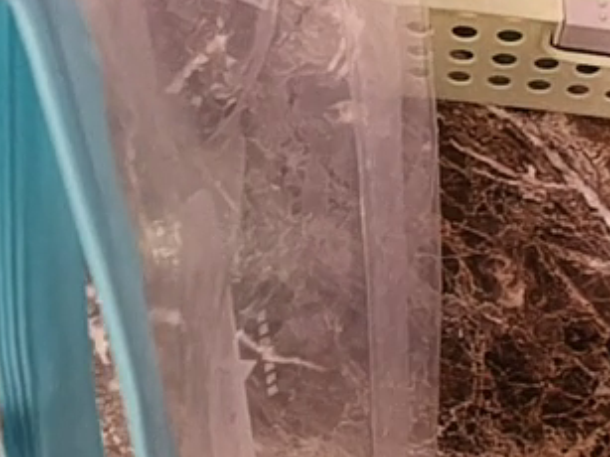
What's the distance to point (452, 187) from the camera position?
250 mm
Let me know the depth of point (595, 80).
221 mm
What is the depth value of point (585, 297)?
230 mm
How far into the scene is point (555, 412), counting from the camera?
220 mm
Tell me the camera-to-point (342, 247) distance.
233 mm
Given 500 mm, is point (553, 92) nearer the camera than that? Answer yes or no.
yes
